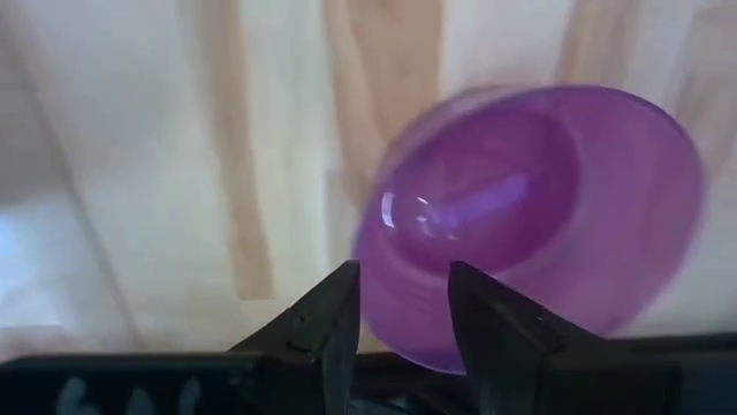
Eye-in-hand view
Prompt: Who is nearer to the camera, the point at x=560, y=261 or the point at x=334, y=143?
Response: The point at x=334, y=143.

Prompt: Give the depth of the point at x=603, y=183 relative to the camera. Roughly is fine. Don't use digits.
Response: Sixteen centimetres.

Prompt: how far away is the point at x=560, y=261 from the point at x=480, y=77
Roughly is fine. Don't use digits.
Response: Ten centimetres.

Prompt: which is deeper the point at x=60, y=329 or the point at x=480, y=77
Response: The point at x=60, y=329.

